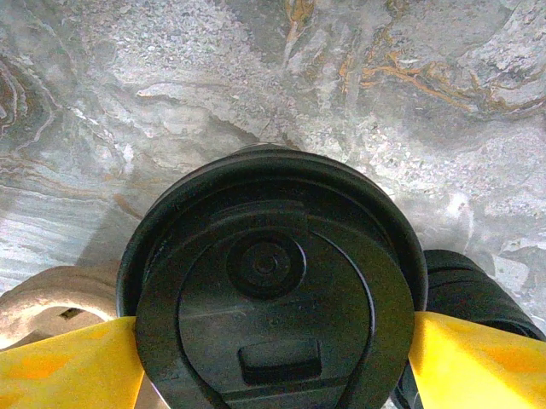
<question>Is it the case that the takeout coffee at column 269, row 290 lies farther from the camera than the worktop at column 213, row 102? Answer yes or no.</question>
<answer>no</answer>
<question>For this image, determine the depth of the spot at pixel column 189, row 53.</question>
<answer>0.170 m</answer>
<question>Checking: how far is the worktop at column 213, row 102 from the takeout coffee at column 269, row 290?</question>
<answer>0.128 m</answer>
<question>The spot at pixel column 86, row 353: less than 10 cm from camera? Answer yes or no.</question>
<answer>yes</answer>
